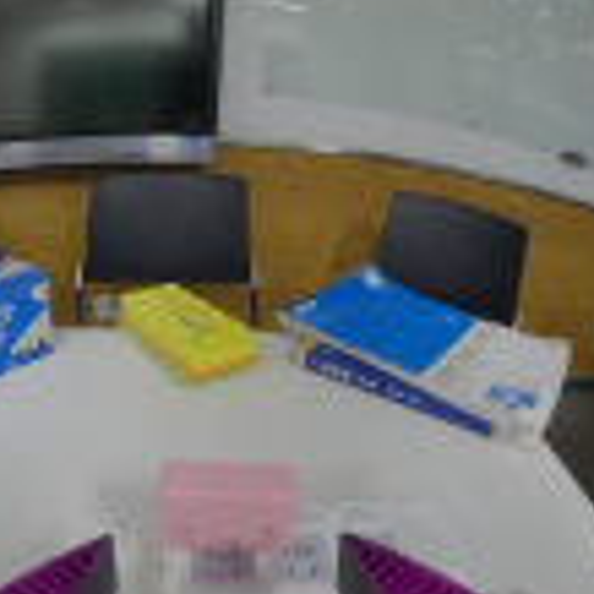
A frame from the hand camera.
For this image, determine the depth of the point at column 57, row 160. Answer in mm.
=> 1223 millimetres
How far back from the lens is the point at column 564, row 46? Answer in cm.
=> 147.2 centimetres
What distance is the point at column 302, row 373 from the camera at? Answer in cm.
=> 49.4 centimetres
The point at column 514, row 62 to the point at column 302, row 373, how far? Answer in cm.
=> 161.2 centimetres
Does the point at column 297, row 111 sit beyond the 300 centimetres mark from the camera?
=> No
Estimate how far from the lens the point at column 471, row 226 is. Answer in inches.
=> 51.2 inches
